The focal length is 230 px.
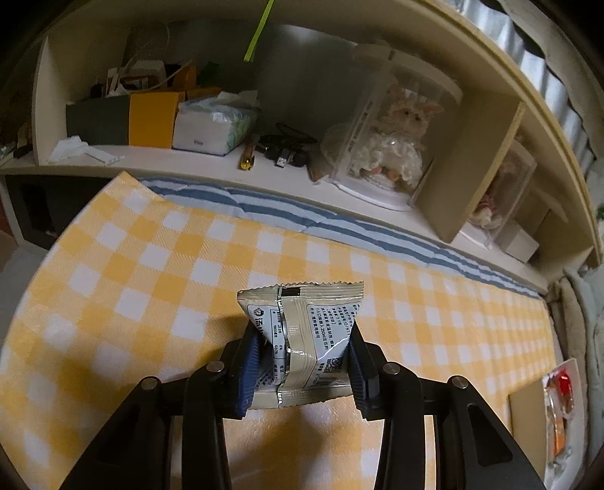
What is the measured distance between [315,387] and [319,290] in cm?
4.4

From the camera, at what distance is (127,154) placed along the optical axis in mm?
238

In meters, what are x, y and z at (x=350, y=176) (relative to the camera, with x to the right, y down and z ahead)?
(0.057, -0.098, 0.272)

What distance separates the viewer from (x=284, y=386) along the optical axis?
92mm

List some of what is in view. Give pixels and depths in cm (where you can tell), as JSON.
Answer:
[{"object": "yellow checked cloth", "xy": [150, 286]}, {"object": "tissue box", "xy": [211, 124], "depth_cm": 24.8}]

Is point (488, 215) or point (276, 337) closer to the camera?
point (276, 337)

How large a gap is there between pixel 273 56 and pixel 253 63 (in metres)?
0.03

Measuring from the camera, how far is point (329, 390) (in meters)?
0.10

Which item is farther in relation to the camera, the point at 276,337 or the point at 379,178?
the point at 379,178

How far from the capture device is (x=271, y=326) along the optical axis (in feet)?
0.30

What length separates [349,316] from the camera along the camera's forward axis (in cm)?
10.1

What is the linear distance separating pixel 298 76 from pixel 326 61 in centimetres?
5.2

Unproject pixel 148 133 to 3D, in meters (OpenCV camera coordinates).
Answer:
(-0.212, -0.172, 0.247)

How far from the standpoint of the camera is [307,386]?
0.308 ft

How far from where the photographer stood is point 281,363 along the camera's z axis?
0.289 ft

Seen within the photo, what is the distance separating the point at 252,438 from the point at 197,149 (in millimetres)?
308

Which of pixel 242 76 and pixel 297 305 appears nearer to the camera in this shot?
pixel 297 305

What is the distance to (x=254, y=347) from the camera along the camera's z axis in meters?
0.09
